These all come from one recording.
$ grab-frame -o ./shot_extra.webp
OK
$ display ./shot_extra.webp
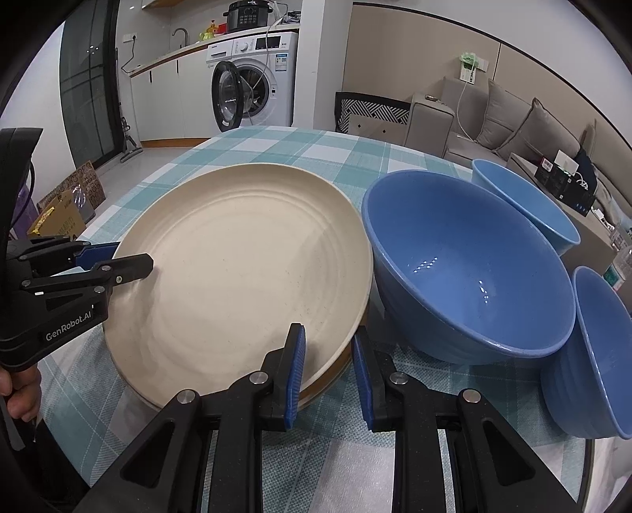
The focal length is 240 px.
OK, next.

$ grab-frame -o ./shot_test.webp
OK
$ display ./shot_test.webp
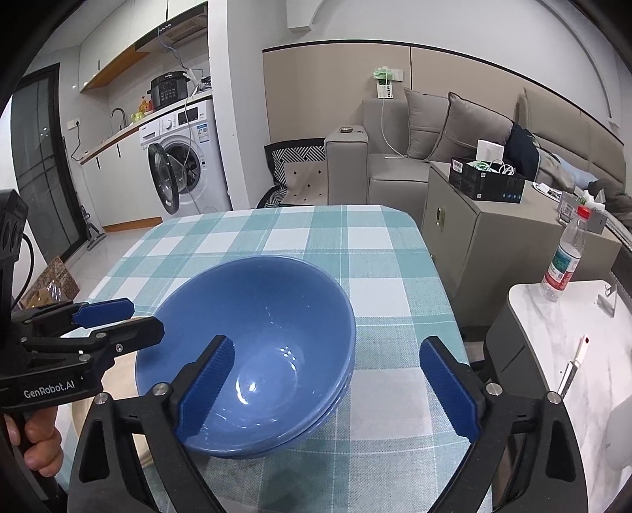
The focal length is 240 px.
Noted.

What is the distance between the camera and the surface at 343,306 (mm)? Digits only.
162

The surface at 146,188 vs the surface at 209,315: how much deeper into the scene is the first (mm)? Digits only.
1220

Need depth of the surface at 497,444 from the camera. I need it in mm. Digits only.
40

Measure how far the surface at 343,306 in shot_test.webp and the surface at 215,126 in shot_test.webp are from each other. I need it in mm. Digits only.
1440

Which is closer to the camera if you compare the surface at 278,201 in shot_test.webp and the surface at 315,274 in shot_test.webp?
surface at 315,274 in shot_test.webp

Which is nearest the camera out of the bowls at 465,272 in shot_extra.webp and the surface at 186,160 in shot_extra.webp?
bowls at 465,272 in shot_extra.webp

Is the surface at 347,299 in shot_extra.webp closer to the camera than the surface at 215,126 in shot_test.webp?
yes

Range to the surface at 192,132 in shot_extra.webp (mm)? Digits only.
1493

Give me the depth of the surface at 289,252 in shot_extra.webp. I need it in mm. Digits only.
173

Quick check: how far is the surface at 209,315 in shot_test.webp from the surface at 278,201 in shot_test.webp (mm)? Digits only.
1638

